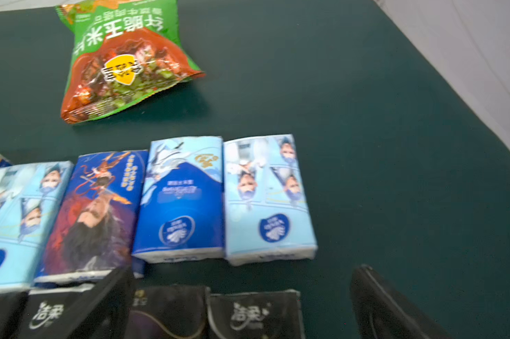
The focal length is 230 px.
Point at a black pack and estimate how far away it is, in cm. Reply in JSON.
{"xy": [256, 326], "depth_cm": 11.5}
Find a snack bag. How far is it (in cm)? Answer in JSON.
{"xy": [130, 59], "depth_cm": 21.0}
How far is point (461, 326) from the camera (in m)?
0.132
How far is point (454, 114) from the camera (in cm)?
22.3
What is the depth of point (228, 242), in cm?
13.5
